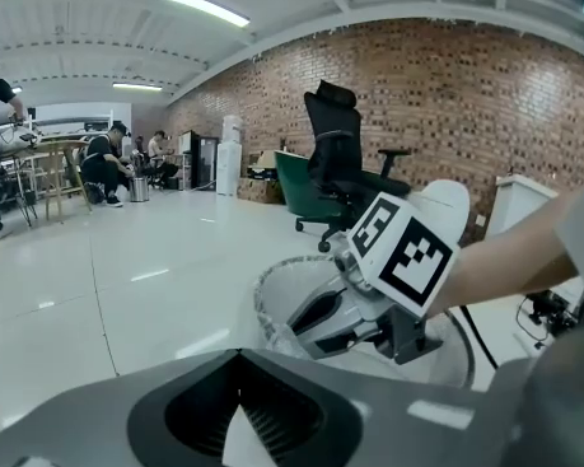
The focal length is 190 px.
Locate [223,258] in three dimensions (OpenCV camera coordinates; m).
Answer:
(-0.304, 0.112, 0.815)

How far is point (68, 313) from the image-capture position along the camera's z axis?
27.9cm

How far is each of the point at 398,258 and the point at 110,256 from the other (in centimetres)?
102.9

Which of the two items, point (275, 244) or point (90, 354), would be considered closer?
point (90, 354)

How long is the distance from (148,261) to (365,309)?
83.9 cm

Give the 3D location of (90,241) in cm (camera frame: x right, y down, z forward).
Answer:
(-113.6, 0.4, 72.9)

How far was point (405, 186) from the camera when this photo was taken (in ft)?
3.701

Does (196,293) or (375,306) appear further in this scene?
(196,293)

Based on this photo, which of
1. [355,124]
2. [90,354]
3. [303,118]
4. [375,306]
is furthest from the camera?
[303,118]

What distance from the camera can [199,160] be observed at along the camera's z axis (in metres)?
3.344

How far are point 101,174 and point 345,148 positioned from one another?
2537mm

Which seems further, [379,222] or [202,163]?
[202,163]

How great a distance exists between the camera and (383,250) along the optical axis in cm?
13.9

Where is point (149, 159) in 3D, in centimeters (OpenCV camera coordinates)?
(-273.4, -160.2, 310.1)

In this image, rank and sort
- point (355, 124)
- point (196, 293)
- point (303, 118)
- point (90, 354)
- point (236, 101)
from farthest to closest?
1. point (236, 101)
2. point (303, 118)
3. point (355, 124)
4. point (196, 293)
5. point (90, 354)

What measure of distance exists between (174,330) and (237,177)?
2.961 m

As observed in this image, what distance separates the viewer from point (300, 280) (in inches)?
10.85

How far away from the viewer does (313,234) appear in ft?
4.681

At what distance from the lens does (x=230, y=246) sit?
0.976 m

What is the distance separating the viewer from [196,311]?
465 mm

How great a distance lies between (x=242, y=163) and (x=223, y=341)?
3245 millimetres

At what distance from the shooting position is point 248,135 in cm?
303.0

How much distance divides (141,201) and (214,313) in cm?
229.4
